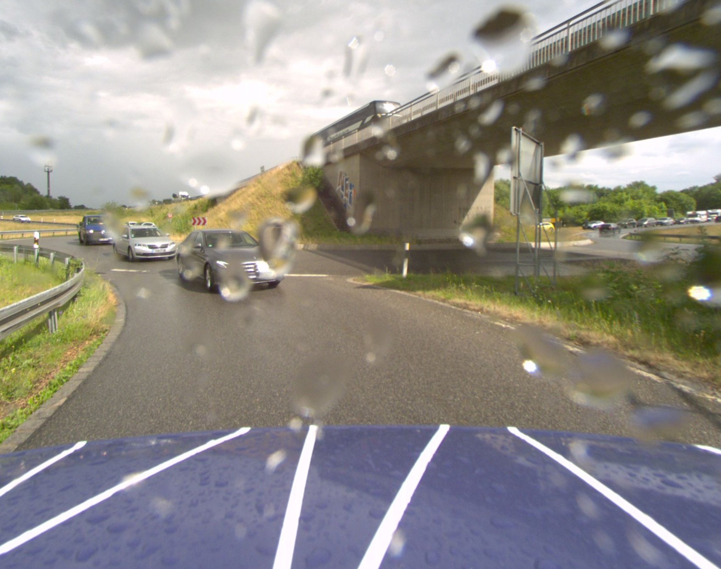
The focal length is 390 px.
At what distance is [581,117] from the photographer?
13.6 metres

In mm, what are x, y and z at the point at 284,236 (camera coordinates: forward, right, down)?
(24087, -4897, -3054)

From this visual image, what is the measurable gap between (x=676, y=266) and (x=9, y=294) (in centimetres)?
1540

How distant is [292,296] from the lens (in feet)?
30.1

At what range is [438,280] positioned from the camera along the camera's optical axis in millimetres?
11890

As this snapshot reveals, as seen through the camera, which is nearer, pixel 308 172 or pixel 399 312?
pixel 399 312

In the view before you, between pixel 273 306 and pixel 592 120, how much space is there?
1307 cm

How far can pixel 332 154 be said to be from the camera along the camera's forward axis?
28.7 m

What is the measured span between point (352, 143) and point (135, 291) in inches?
777

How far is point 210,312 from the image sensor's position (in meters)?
7.44

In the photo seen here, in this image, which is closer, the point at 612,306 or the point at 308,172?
the point at 612,306

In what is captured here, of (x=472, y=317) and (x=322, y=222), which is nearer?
(x=472, y=317)

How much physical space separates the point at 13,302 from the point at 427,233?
2363 centimetres

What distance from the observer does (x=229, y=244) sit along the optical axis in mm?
10732

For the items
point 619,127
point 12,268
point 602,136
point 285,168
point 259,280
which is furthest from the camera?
point 285,168

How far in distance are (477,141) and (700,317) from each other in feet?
43.5

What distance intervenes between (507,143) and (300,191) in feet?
49.4

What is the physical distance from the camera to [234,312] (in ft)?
24.7

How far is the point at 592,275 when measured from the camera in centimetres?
891

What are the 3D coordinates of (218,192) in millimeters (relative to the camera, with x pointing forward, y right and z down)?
(72073, -28341, -17986)

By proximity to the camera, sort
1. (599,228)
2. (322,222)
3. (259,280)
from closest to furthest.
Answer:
(259,280) < (322,222) < (599,228)

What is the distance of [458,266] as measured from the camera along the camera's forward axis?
607 inches

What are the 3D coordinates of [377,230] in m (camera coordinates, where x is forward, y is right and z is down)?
(26.30, 1.01, -3.72)
